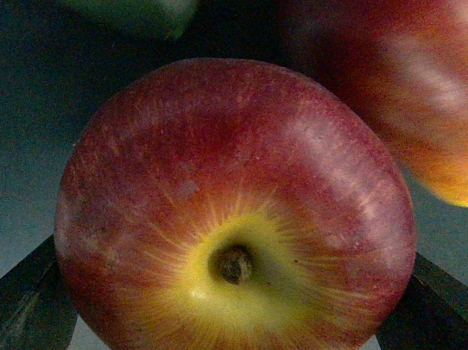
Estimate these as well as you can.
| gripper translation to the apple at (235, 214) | right 0 cm, up 3 cm, back 3 cm |
